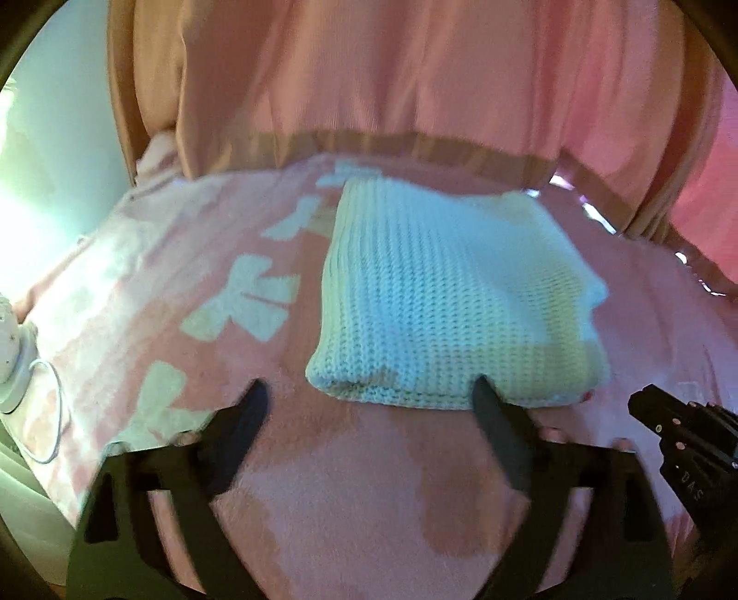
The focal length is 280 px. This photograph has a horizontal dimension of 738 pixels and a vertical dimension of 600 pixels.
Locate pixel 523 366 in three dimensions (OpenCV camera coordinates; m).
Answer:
(0.094, 0.040, 0.152)

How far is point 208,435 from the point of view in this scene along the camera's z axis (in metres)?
0.067

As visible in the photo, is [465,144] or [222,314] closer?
[222,314]

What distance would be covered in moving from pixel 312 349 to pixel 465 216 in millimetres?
172

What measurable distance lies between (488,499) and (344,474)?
94 mm

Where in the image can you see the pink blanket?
(323, 485)

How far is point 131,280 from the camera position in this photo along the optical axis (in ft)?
0.797

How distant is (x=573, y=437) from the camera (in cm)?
16.0

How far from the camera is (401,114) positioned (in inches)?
14.63

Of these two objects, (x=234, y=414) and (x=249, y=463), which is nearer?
(x=234, y=414)

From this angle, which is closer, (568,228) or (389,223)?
(389,223)

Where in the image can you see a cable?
[59,405]

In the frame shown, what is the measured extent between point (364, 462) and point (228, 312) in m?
0.165

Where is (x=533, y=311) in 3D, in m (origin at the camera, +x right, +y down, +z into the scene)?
(0.109, 0.007, 0.167)

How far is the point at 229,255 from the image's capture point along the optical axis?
0.920 ft

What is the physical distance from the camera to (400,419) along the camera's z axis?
0.574 feet

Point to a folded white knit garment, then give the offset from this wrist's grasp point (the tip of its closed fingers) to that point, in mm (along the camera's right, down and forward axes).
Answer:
[443,296], offset (46, -38, 44)

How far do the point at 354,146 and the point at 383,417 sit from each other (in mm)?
414

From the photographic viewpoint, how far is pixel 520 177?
433 mm

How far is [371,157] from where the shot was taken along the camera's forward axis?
44.3 centimetres
